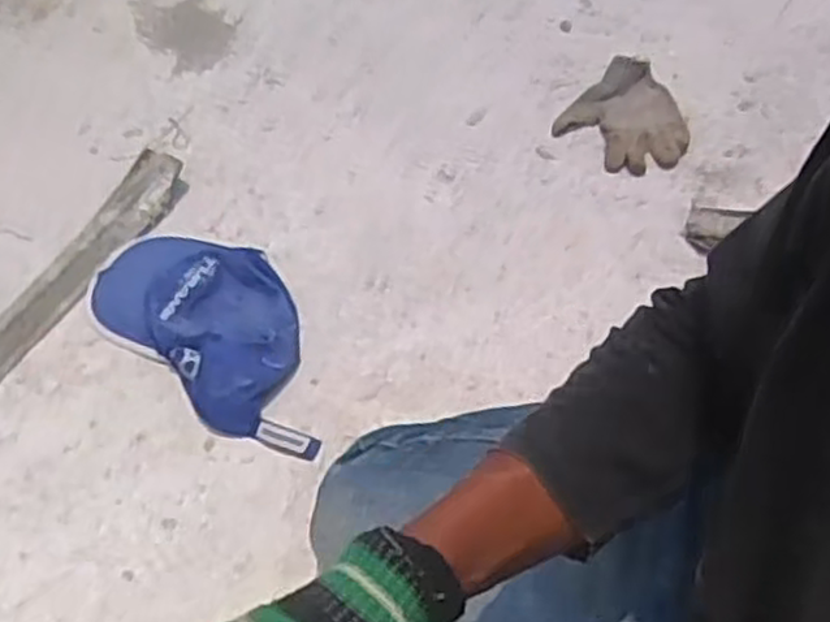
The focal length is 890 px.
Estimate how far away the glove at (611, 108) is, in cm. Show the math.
Opposite edges: (588, 88), (673, 168)
Real size ≈ 14.2 cm
Size in pixels = √((673 - 588)² + (168 - 88)²) = 117 px
Distance = focal length · real size / size in pixels = 890 · 14.2 / 117 = 108.0 cm
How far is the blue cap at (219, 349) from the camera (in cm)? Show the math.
Opposite edges: (109, 261), (319, 454)
Real size ≈ 29.6 cm
Size in pixels = √((319 - 109)² + (454 - 261)²) = 285 px
Distance = focal length · real size / size in pixels = 890 · 29.6 / 285 = 92.4 cm
